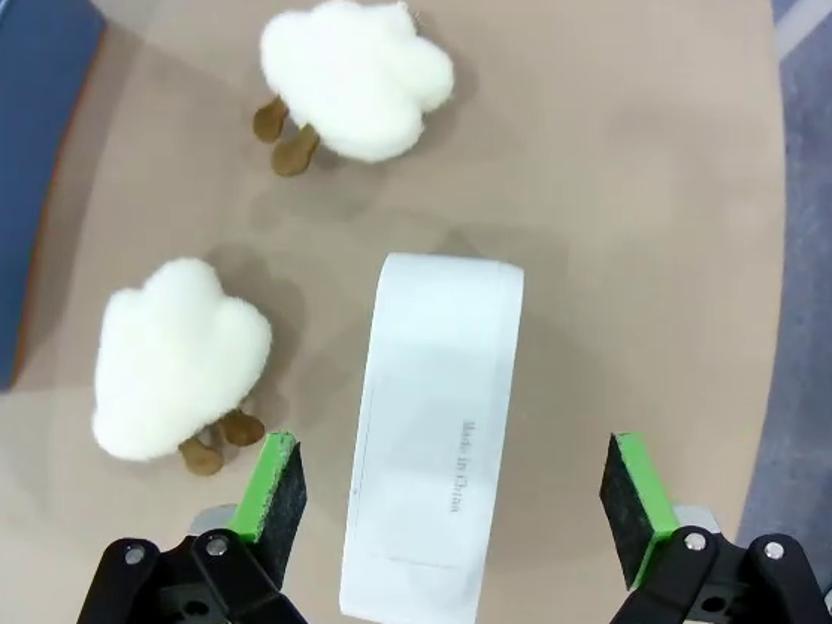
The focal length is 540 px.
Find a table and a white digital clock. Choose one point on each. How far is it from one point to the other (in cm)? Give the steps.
Table: pixel (628, 166), depth ≈ 24.1 cm
White digital clock: pixel (435, 390), depth ≈ 16.7 cm
Gap across the image ≈ 13.1 cm
Depth gap = 24.1 - 16.7 = 7.4 cm
Straight-line distance = √(gap across the image² + depth gap²) = √(13.1² + 7.4²) = 15.0 cm
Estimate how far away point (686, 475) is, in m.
0.227
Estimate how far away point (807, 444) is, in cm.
98.2
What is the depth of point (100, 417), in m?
0.213
